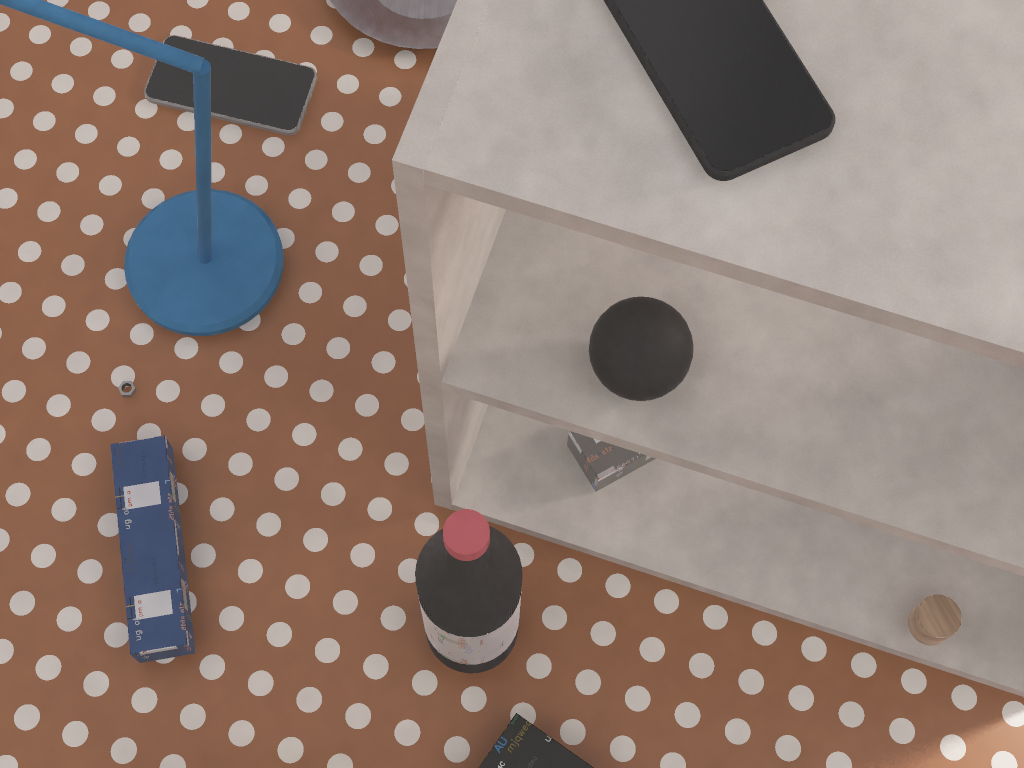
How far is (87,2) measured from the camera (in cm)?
148.0

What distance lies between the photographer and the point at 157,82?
4.730 feet

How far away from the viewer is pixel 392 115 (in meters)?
1.442

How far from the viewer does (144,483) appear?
1.277 metres

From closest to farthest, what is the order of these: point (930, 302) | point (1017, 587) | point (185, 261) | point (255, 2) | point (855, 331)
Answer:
point (930, 302)
point (855, 331)
point (1017, 587)
point (185, 261)
point (255, 2)

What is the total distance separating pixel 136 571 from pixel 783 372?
0.553 meters

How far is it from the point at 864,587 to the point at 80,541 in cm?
64.9

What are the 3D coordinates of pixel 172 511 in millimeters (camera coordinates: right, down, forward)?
(-276, 104, 1270)

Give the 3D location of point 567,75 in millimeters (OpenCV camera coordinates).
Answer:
(27, -152, 768)

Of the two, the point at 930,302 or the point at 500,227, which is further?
the point at 500,227

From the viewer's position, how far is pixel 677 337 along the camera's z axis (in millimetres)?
971

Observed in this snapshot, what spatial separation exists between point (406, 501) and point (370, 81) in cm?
40.8

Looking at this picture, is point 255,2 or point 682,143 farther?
point 255,2

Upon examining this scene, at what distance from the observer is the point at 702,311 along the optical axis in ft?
3.420

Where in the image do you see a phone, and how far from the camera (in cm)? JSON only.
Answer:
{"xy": [237, 86], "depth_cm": 144.1}

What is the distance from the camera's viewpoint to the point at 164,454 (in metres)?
1.286

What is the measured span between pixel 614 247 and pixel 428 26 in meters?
0.497

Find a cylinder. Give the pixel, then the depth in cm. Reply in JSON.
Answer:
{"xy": [934, 620], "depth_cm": 123.5}

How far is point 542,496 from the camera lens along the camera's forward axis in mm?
1300
